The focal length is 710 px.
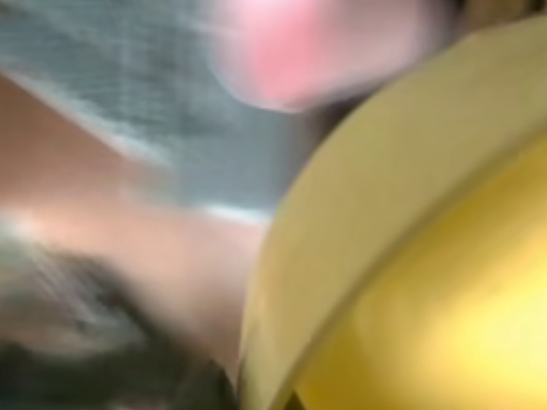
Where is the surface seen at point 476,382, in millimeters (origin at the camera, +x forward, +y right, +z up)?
(147, 40, -35)

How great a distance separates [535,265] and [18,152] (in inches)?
35.52

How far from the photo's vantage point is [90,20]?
594 millimetres

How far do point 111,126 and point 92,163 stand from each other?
149mm

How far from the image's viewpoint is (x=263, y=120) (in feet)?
1.409

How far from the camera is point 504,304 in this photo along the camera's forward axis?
5.69 inches

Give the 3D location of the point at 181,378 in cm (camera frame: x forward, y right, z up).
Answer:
(62.3, -8.1, -14.9)

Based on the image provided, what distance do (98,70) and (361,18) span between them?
1.155 ft

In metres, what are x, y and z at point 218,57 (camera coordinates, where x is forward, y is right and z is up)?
(0.402, -0.032, 0.086)

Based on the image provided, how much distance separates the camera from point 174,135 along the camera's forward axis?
40.7 centimetres

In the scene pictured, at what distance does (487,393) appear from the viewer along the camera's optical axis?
148 millimetres

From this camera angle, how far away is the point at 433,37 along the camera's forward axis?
34.1 cm

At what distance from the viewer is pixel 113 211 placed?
71.0 cm

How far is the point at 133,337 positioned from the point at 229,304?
0.156m

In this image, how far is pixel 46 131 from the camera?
0.837 meters

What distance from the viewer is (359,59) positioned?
12.10 inches
